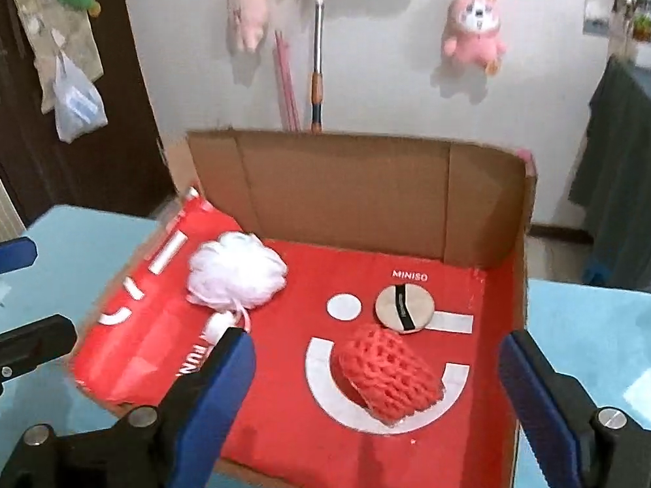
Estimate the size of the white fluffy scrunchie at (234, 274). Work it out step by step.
Real size ≈ 7.5 cm
Edges: (229, 311), (245, 233)
Size in pixels = √((245 - 229)² + (311 - 233)²) = 80 px
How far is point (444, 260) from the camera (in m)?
0.41
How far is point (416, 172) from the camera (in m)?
0.36
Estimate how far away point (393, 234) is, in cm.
41.0
